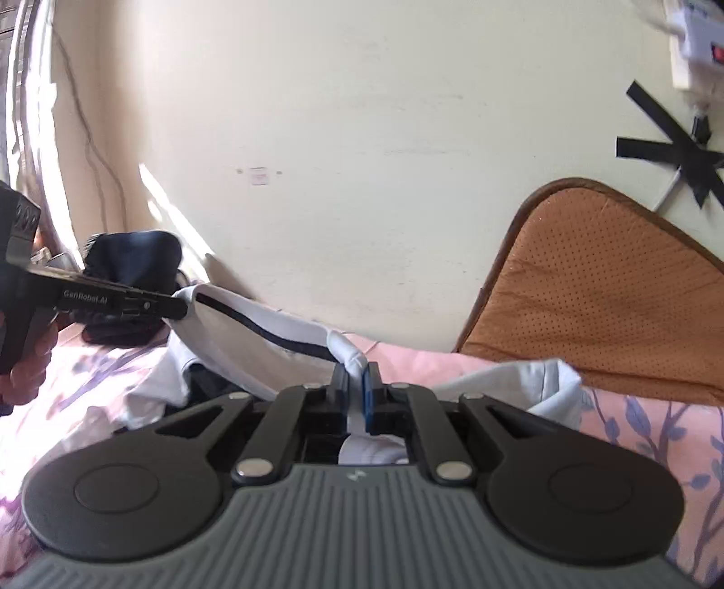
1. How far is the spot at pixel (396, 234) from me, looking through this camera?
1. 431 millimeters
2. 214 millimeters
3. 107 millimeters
1.
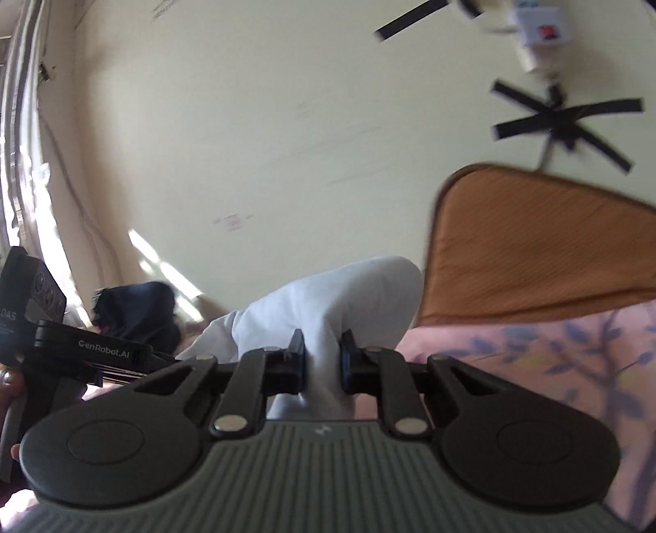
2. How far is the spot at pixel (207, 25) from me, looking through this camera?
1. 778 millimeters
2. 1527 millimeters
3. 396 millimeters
3.
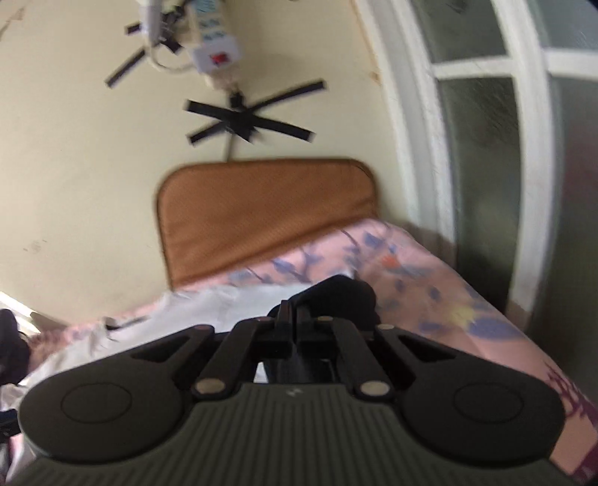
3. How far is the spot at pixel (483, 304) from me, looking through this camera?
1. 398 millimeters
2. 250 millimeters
2.
